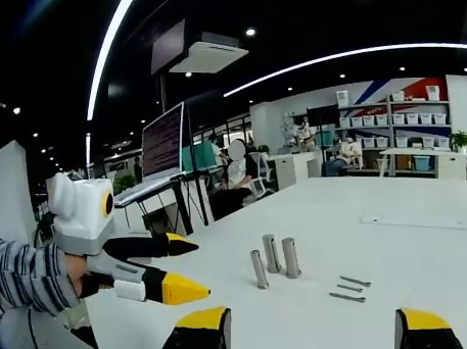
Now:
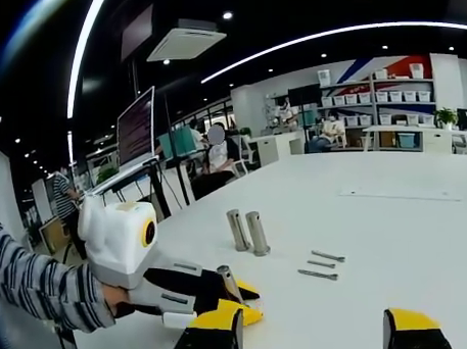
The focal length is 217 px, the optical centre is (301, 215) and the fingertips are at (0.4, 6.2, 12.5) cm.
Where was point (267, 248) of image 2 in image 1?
[298, 271]
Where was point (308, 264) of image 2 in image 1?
[337, 287]
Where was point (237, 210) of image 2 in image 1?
[273, 235]
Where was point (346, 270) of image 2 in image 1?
[372, 294]
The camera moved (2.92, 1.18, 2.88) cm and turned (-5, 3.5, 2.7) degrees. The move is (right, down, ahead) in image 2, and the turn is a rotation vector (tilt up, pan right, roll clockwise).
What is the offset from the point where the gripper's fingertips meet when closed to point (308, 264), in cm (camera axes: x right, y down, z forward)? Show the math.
In image 1: (337, 287)
Lens distortion: too large to triangulate
Estimated depth ≈ 28.1 cm
Right of the camera = (x - centre x) · depth / focal length = (308 - 301) · 28.1 / 217 = 0.9 cm
Down from the camera = (y - centre y) · depth / focal length = (264 - 215) · 28.1 / 217 = 6.3 cm
Offset = (right, down, depth) - fingertips = (0.9, 6.3, 28.1) - (0.4, 6.2, 12.5) = (0.5, 0.1, 15.6) cm
Would closing now pinch that exact spot? no
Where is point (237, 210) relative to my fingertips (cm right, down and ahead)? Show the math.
In image 1: (273, 235)
Lens distortion: small
Without the rotation = (273, 235) rotated by (5, -3.5, -2.7) degrees = (260, 218)
Shift in x = 260 - 237 = 23 px
Pixels from centre = 260 - 301 = -41 px
Depth = (focal length · move right - pixels from centre · move ahead) / shift = (217 · 2.92 - (-41) · 2.88) / 23 = (633.64 - (-118.08)) / 23 = 751.72 / 23 = 32.7 cm
Right of the camera ≈ -10.0 cm
Down from the camera ≈ -0.8 cm
Offset = (right, down, depth) - fingertips = (-10.0, -0.8, 32.7) - (0.4, 6.2, 12.5) = (-10.4, -7.0, 20.2) cm
Would closing now pinch that exact spot? no
